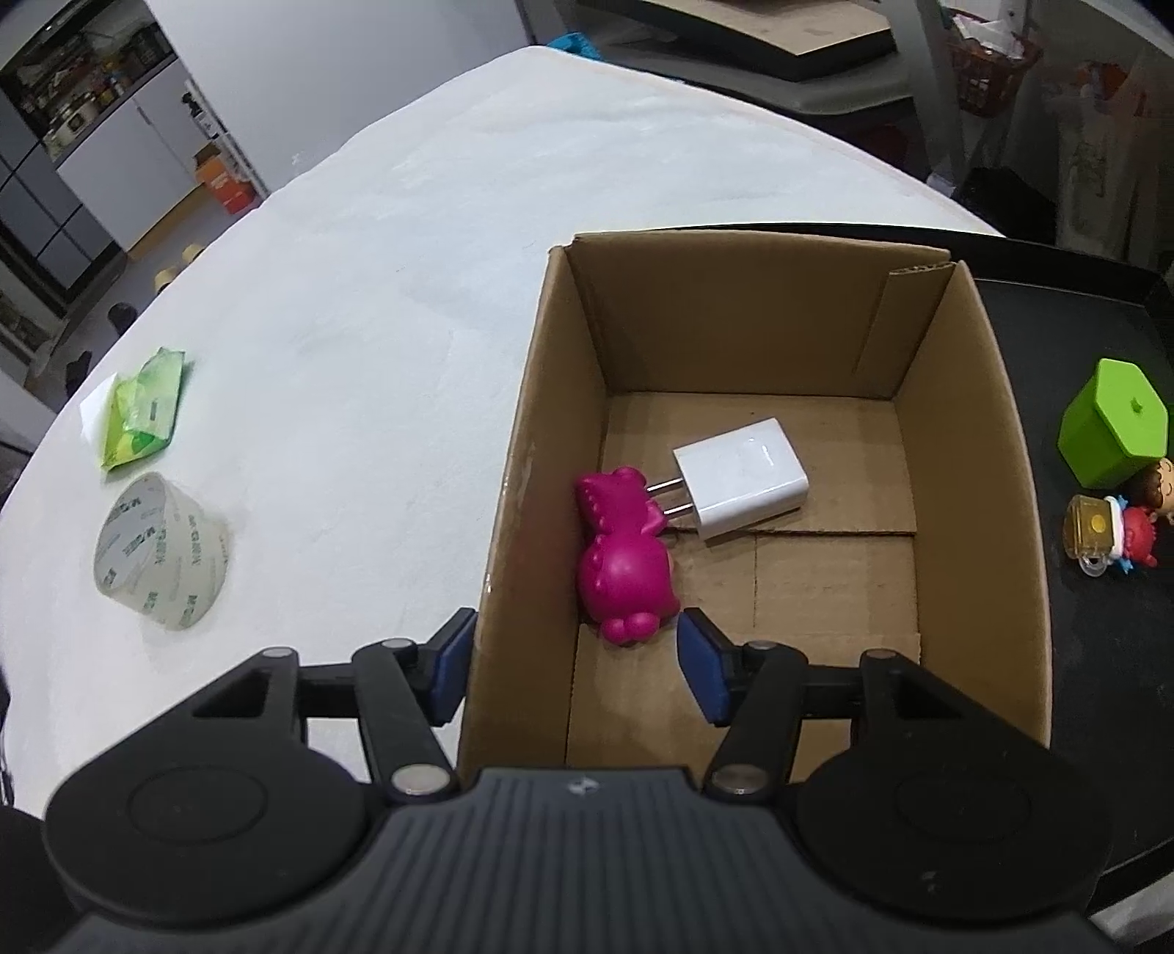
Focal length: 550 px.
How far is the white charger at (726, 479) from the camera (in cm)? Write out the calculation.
Actual span: about 3.8 cm
Opposite edges: (713, 436), (743, 530)
Apparent span = sqrt((743 - 713)^2 + (530 - 436)^2) = 99 px
Distance from the camera = focal length * actual span / apparent span = 550 * 3.8 / 99 = 21.1 cm
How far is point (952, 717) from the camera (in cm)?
6.8
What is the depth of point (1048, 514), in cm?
18.4
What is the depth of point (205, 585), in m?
0.258
